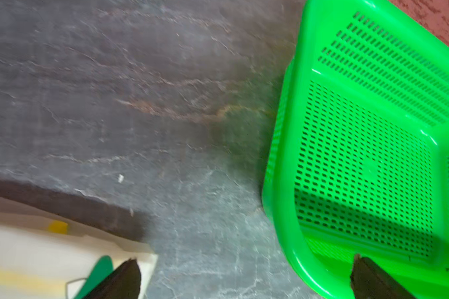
Along the direction of approach, how far does the green basket seen at 401,177 lie ahead of the tips? Use a full sentence. Only counting the approach direction, the green basket seen at 401,177 is forward of the fingertip plane by 0.208 meters.
Would lining up on the green basket seen at 401,177 mean heading right? Yes or no? yes
